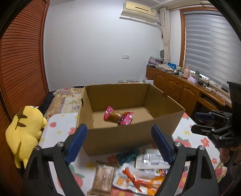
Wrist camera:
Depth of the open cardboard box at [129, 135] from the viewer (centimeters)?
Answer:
Its depth is about 20.7 cm.
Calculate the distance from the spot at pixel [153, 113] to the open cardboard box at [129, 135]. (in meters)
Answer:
Straight line: 0.238 m.
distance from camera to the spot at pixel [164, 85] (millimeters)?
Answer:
Somewhere near 1718 mm.
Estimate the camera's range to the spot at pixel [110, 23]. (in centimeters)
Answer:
149.4 cm.
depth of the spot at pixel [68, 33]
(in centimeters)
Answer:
Depth: 133.6 cm.
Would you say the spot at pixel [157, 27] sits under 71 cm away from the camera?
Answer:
nope
